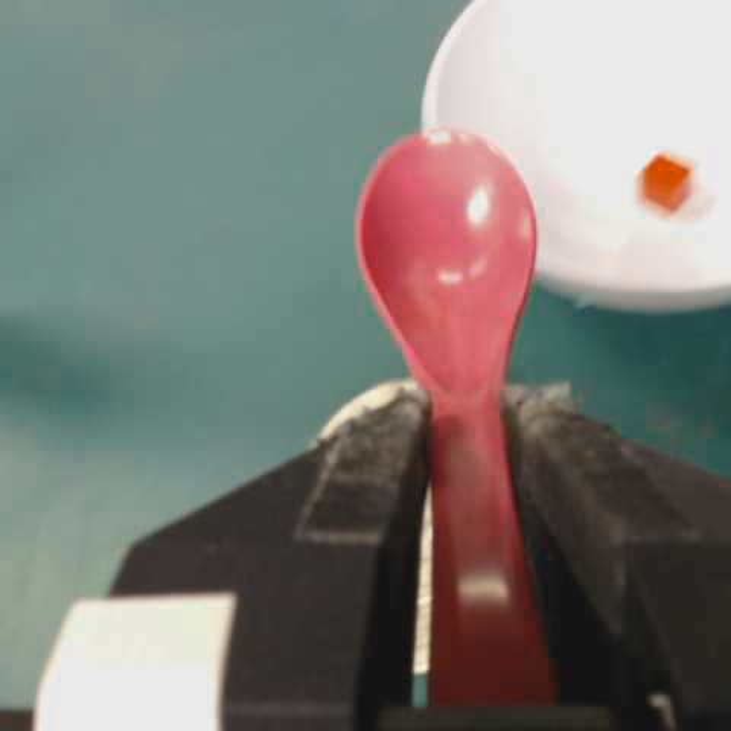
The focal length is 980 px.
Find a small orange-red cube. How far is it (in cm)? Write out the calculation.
Pixel: (664, 181)
Endpoints: (643, 171), (689, 194)
Size in the image = √((689 - 643)² + (194 - 171)²) = 51 px
True size ≈ 1.8 cm
Distance = focal length × true size / size in the image = 980 × 1.8 / 51 = 34.6 cm
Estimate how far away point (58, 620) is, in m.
0.320
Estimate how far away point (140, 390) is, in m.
0.357
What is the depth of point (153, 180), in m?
0.407
